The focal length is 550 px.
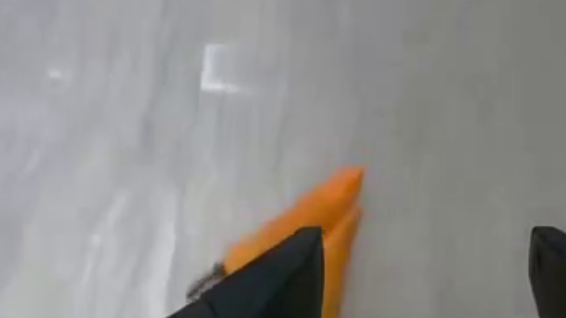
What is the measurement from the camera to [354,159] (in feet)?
0.645

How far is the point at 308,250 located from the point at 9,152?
0.448 ft

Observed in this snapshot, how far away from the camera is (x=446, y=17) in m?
0.221

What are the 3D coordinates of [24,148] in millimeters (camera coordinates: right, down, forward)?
(-82, -3, 194)

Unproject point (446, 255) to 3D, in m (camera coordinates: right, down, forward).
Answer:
(0.057, 0.034, 0.185)

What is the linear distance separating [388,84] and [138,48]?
92mm

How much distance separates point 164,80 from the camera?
205mm

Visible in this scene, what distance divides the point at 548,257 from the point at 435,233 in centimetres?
9.3

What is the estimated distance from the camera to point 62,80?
20.4cm

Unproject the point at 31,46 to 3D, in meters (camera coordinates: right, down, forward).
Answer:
(-0.085, -0.039, 0.208)

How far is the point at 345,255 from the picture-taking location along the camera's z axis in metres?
0.181

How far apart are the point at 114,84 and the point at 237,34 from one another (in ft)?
0.153

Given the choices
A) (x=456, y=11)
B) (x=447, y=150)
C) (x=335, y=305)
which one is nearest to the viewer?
(x=335, y=305)

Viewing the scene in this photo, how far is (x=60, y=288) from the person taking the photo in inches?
7.02

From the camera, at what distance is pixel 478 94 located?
208mm

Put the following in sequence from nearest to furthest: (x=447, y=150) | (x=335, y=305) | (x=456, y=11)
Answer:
(x=335, y=305) < (x=447, y=150) < (x=456, y=11)

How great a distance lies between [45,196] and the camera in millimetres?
189

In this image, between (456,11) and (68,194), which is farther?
(456,11)

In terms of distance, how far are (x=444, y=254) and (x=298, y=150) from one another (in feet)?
0.206

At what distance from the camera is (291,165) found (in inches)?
7.67

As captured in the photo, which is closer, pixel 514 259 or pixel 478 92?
pixel 514 259

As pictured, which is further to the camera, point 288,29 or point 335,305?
point 288,29
